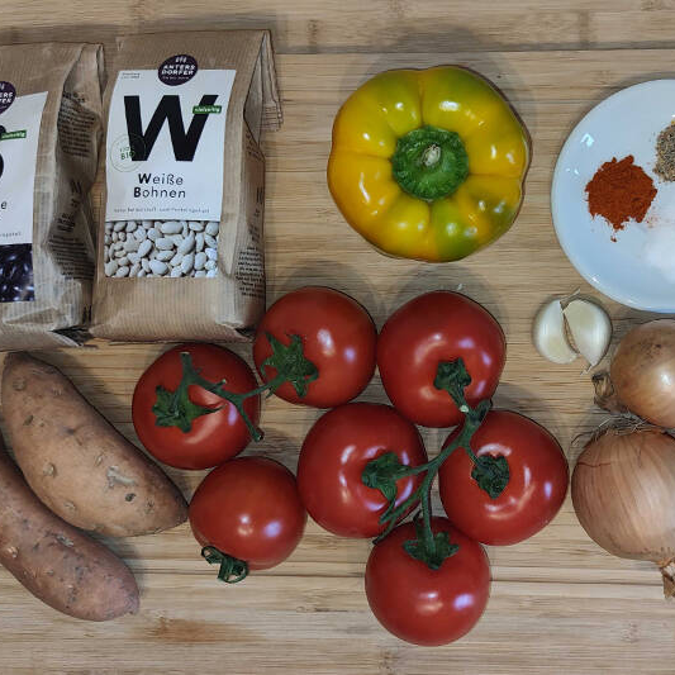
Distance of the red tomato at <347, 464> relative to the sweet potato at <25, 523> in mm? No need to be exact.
188 millimeters

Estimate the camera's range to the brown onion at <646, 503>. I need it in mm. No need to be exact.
622 millimeters

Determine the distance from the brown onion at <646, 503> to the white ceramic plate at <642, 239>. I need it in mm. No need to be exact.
149 millimeters

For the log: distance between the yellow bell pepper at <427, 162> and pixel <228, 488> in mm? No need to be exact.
202 millimeters

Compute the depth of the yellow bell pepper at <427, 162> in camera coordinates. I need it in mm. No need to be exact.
618 millimeters

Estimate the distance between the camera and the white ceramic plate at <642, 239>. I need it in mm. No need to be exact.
664 millimeters

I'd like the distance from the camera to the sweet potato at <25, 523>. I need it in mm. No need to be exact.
657 millimeters

